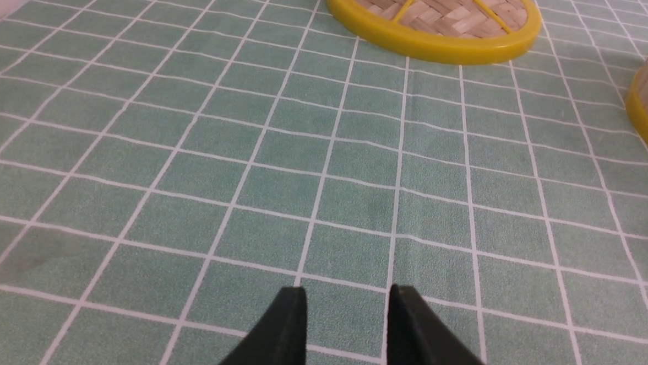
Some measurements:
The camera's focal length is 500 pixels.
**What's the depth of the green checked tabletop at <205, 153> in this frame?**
0.332 m.

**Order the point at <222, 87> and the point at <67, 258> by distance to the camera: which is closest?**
The point at <67, 258>.

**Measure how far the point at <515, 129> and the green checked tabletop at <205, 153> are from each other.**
0.240 m.

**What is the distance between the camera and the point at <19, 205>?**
0.281 m.

